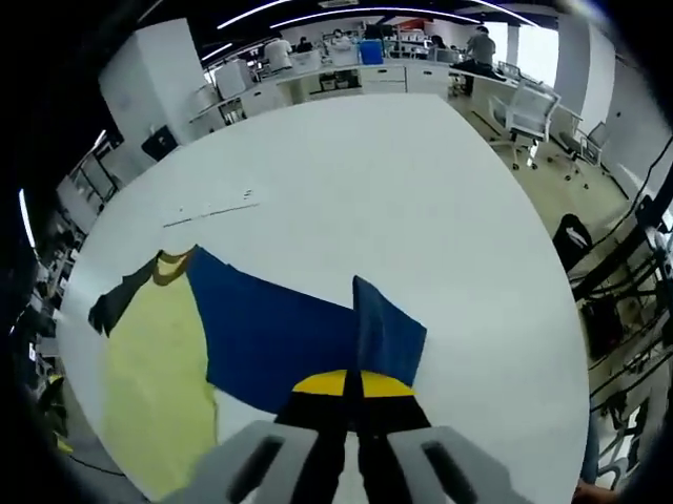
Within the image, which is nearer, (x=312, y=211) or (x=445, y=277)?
(x=445, y=277)

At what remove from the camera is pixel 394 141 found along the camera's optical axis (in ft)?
1.28

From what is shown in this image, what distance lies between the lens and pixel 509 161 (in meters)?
1.53

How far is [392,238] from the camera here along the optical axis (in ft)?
0.85

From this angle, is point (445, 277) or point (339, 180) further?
point (339, 180)

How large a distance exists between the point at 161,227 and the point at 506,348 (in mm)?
662

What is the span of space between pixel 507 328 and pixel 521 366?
0.04 metres

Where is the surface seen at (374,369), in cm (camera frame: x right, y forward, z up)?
(1.5, 12.0, -5.9)

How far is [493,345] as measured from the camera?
17.5cm

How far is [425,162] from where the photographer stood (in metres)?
0.34

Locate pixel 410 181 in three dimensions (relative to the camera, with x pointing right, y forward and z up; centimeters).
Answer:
(9.5, 31.3, 13.6)

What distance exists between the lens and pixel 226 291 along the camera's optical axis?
249mm

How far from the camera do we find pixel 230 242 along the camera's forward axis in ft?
0.99

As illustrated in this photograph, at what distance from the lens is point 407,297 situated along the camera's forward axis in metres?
0.22

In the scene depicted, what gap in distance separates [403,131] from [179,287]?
52.4 cm

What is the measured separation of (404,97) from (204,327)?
2.742ft

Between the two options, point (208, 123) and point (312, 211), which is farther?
point (208, 123)

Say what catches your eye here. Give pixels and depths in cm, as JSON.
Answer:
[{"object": "blue sleeve", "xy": [283, 336], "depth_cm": 21.2}]
